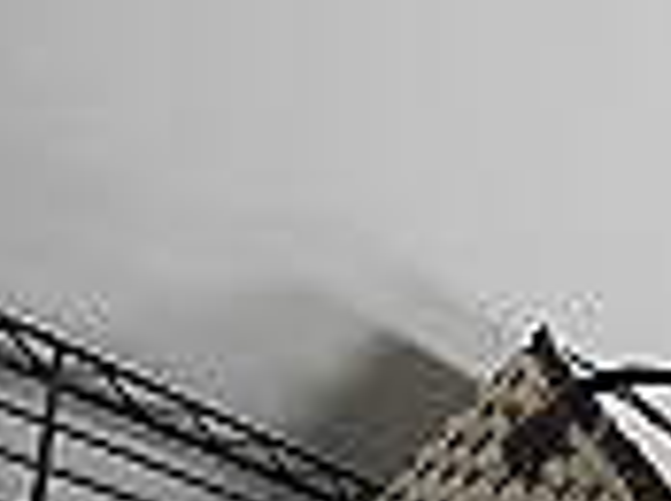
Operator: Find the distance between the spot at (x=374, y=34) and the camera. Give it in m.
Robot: 0.450 m
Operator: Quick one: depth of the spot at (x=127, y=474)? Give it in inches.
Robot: 22.3 in
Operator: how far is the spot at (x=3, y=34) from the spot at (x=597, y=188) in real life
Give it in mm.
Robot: 429 mm
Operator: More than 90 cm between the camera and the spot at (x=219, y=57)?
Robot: no
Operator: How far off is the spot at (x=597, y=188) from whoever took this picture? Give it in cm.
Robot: 54.5 cm
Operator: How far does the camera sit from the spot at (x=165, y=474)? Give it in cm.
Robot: 55.7 cm
